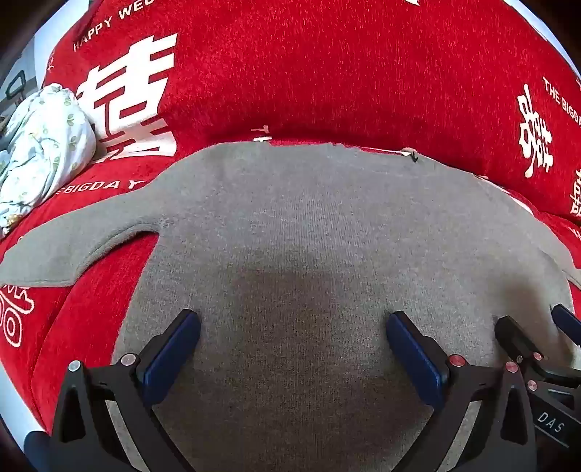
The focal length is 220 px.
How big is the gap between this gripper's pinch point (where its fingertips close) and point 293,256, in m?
0.030

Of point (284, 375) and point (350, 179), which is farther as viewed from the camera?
point (350, 179)

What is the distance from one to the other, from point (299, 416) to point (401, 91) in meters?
0.373

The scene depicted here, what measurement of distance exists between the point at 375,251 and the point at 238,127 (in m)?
0.307

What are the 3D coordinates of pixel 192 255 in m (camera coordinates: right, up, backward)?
(-0.064, -0.005, -0.133)

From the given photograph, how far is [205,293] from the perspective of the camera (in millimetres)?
117

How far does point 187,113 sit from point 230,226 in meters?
0.289

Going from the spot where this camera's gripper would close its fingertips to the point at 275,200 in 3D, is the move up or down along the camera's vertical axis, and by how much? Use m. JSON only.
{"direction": "up", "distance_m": 0.073}

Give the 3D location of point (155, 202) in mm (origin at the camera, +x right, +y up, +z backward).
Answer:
(-133, 45, -185)

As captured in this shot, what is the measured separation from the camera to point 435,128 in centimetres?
26.1

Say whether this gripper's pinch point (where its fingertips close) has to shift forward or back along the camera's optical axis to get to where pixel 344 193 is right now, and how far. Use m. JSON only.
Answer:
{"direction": "forward", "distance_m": 0.061}

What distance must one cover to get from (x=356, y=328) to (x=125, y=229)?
0.604 feet

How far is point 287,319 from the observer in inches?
4.28

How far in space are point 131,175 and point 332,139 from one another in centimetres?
33.9

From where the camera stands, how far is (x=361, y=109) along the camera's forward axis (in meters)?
0.270

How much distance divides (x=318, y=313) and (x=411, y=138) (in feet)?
1.087

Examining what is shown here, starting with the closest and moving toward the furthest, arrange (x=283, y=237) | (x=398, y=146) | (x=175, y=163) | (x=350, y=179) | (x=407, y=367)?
(x=407, y=367)
(x=283, y=237)
(x=350, y=179)
(x=175, y=163)
(x=398, y=146)

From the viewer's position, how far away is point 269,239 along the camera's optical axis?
14.7cm

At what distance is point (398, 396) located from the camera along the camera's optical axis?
0.261 ft

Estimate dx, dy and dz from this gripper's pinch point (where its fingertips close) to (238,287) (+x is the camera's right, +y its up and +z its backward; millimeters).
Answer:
(-30, 13, 10)

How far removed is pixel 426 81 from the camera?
21.7 centimetres

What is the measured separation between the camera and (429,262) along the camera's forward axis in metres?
0.134

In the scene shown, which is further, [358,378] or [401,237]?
[401,237]

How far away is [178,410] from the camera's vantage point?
74 mm

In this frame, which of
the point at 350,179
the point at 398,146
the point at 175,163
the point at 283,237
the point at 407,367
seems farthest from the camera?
the point at 398,146

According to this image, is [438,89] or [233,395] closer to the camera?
[233,395]

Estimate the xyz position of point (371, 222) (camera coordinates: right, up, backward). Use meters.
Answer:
(0.060, 0.020, -0.163)
